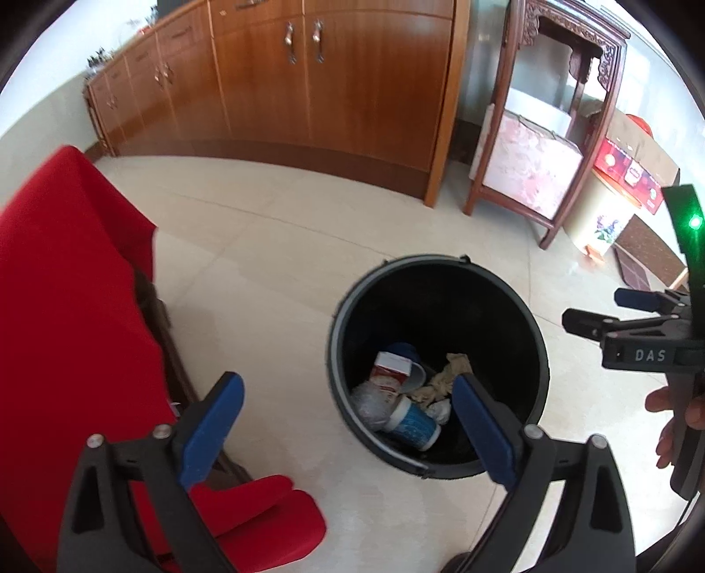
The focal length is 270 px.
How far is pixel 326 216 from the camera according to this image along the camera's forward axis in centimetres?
72.9

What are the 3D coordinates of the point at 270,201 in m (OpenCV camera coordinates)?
(-0.229, -0.309, 0.777)

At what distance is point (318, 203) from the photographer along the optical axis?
76.4 cm

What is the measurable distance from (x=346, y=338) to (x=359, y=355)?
0.091 meters

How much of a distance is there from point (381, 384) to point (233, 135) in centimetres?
102.8

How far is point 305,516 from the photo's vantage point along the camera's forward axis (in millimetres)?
235

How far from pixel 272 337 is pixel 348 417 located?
0.348m

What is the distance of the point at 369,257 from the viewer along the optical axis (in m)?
0.643

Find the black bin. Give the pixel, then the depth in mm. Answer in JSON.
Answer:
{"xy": [441, 318], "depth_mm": 390}

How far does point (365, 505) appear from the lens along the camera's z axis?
1.160ft

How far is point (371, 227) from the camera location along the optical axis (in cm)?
70.1

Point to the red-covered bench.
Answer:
(66, 318)

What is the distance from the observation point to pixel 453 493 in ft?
1.163

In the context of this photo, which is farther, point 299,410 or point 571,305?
point 571,305

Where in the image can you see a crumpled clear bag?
(368, 403)

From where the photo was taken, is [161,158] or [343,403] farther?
[161,158]

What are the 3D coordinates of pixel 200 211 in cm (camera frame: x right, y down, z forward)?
(-48.1, -30.0, 77.5)

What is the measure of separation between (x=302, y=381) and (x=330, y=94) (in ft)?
2.427

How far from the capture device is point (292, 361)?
19.73 inches

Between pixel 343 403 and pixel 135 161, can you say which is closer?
pixel 343 403
